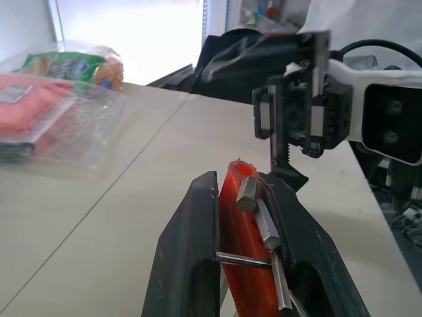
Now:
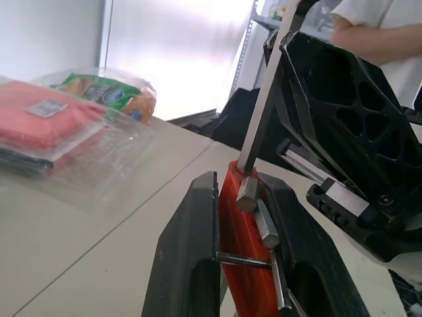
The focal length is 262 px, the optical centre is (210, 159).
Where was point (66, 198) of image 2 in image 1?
[56, 173]
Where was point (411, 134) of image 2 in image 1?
moved
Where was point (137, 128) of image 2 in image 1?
[109, 96]
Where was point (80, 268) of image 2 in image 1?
[84, 227]
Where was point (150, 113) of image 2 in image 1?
[120, 79]
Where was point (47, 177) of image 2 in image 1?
[33, 158]
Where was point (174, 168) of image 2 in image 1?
[154, 126]
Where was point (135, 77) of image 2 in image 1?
[96, 45]
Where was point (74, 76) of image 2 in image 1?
[32, 56]
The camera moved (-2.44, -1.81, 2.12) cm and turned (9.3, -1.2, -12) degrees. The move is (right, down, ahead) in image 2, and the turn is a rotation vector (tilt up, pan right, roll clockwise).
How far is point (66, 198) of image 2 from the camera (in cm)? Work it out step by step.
In image 1: (56, 173)
Lens distortion: small
Without the rotation = (56, 173) rotated by (-9.3, 1.2, 12) degrees = (58, 183)
Shift in y = 183 - 198 = -15 px
Pixels from centre = 183 - 159 = 24 px
Depth = (focal length · move down - pixels from centre · move ahead) / shift = (262 · (-1.81) - 24 · 2.12) / (-15) = (-474.22 - 50.88) / (-15) = -525.1 / (-15) = 35.0 cm
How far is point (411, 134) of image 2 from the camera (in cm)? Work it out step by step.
In image 1: it moved, so can't triangulate
Depth ≈ 7.2 cm
